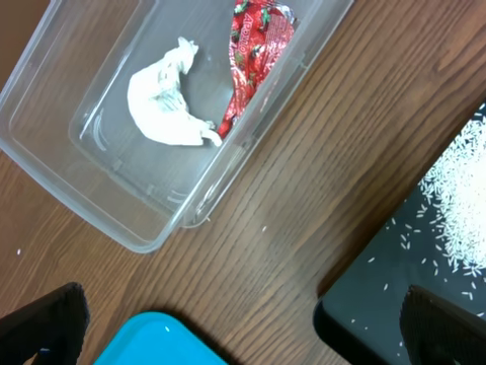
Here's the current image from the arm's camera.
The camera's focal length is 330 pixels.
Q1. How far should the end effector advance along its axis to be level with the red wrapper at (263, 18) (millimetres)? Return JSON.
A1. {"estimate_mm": 251}

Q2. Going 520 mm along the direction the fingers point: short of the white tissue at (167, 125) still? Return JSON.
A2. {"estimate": false}

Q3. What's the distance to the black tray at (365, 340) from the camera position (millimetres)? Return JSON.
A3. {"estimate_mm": 317}

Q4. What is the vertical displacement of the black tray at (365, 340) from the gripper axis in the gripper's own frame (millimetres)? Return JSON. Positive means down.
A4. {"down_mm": 201}

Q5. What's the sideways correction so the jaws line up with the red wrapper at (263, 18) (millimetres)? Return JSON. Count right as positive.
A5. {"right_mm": 17}

